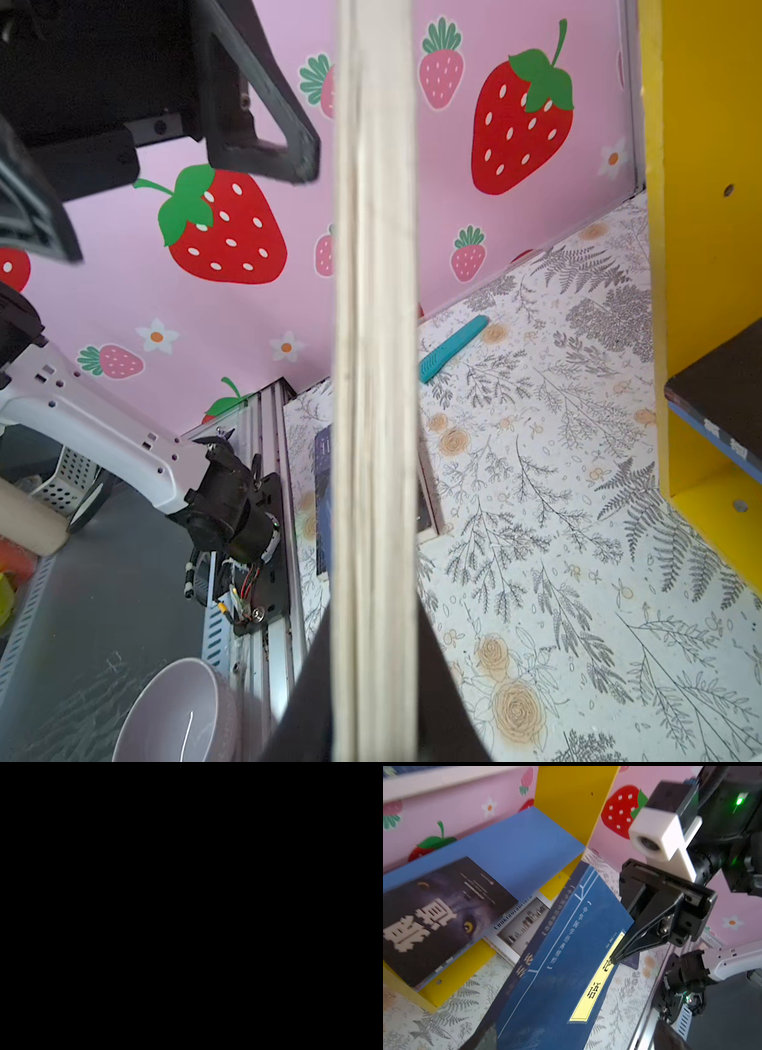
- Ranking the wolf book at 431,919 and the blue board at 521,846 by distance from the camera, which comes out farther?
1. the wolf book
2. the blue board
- 2. the blue board
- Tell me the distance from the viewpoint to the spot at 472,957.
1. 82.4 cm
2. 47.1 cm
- 2. 47.1 cm
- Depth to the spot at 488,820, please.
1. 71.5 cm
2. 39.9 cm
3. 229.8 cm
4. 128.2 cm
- 1. 71.5 cm
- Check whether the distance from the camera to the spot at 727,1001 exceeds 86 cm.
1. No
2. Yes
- 1. No
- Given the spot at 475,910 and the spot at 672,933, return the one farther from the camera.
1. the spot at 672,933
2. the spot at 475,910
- 2. the spot at 475,910
